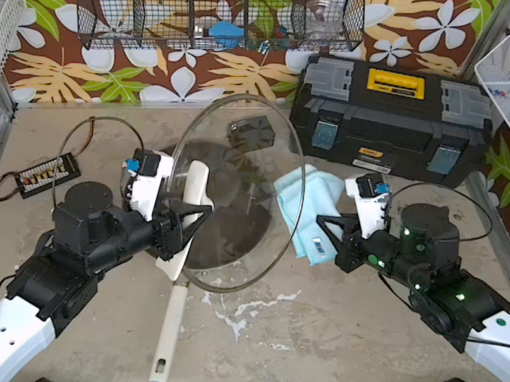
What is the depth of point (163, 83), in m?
1.219
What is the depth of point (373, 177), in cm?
68.2
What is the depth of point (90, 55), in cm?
114.8
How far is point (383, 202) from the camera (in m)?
0.671
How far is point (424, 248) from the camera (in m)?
0.592
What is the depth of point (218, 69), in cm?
118.4
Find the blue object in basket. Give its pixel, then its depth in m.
(227, 34), 0.964 m
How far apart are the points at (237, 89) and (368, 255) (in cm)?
65.7
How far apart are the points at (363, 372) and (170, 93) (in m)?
0.790
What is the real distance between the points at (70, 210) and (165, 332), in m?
0.329
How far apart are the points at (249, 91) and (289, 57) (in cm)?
14.9
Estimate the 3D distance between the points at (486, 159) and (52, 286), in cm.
102.8
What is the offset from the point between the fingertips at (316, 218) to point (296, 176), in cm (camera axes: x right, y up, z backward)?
-3.2, 6.9, -1.7
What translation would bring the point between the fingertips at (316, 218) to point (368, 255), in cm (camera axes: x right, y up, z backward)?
5.2, -4.1, 10.0
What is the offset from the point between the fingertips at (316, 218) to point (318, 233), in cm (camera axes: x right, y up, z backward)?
5.3, -6.3, -20.6
